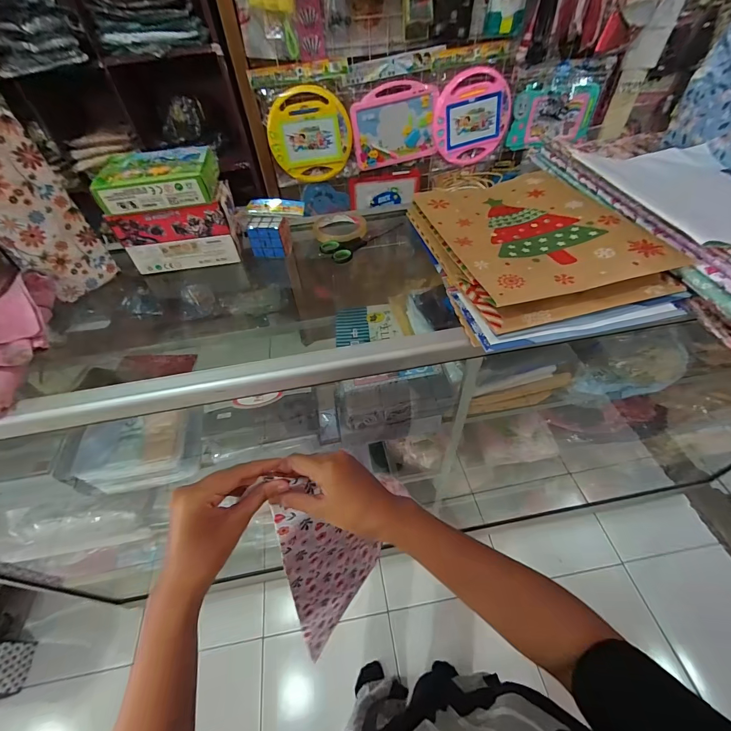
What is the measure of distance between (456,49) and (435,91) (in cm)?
11.4

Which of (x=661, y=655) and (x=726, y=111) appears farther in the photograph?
(x=661, y=655)

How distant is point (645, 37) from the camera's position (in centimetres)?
114.5

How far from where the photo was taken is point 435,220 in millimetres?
551

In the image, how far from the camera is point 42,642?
1129 millimetres

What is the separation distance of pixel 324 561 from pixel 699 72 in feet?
3.30

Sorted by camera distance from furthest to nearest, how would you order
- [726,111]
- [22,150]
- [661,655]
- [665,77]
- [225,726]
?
[665,77], [661,655], [225,726], [726,111], [22,150]

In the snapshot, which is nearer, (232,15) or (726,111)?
(726,111)

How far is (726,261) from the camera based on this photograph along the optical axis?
0.41 m

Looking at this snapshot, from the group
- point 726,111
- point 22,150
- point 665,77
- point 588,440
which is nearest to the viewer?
point 22,150

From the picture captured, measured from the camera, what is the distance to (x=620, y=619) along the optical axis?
1107 millimetres

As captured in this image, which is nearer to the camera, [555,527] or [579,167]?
[579,167]

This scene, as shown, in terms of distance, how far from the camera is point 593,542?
1.18 metres

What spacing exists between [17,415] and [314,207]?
1213 mm

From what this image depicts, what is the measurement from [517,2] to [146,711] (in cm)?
159.6

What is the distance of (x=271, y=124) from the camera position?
116.5cm

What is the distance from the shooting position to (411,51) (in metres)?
1.06

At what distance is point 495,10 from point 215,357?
1.80 metres

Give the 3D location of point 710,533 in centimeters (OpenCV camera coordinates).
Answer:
(120.0, 58.2, 121.0)

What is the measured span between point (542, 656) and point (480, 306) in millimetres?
353

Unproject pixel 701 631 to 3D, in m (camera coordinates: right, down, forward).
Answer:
(1.122, 0.887, 1.161)

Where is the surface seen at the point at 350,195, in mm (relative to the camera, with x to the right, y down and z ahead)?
(-57, -661, 1357)

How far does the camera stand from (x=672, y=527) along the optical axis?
1.27 meters
